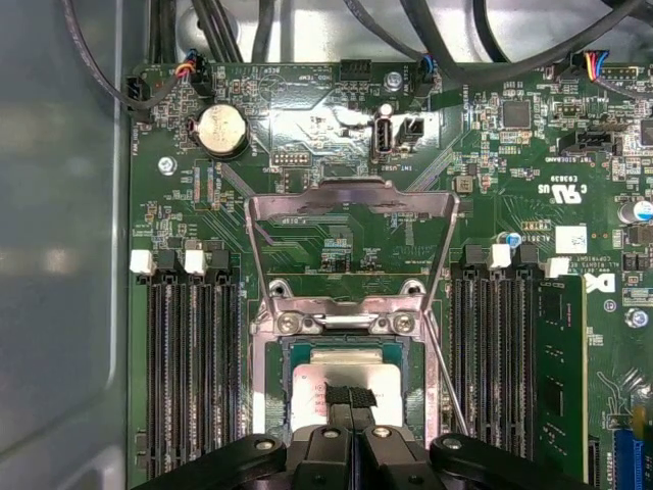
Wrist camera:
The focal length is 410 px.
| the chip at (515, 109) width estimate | 1 cm. |
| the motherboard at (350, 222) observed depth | 17 cm. |
